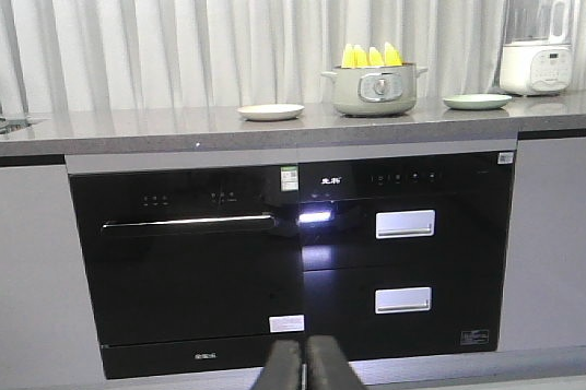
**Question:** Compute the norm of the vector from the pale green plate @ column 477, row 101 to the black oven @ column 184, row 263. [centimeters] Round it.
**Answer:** Straight line: 96 centimeters.

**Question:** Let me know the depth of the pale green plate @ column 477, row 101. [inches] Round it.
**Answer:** About 62 inches from the camera.

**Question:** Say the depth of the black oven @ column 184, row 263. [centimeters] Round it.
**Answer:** It's about 150 centimeters away.

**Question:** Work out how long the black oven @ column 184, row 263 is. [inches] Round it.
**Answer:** Around 46 inches, longest side.

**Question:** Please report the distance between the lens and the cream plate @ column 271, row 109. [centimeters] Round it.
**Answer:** I'd say 166 centimeters.

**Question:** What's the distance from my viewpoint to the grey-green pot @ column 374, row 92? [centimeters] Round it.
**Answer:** Roughly 147 centimeters from the viewpoint.

